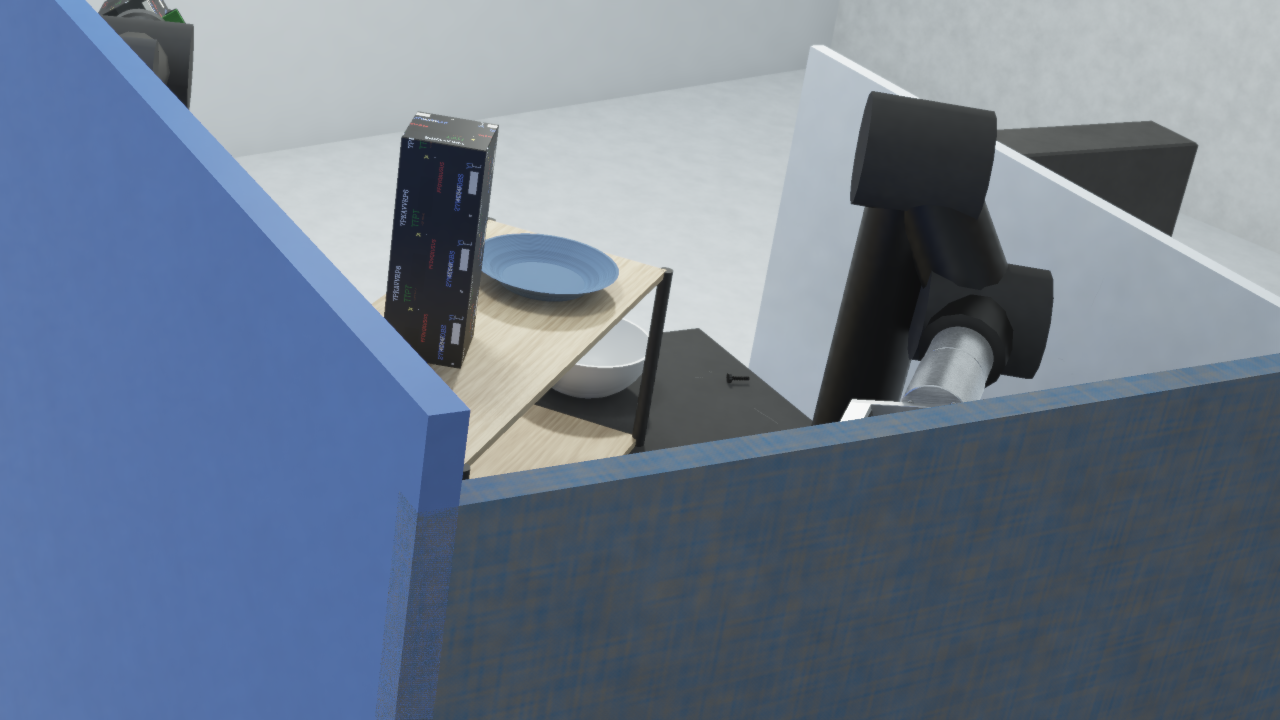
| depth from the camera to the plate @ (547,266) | 6.3 ft |
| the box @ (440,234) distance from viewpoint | 5.4 ft |
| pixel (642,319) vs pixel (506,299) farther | pixel (642,319) |
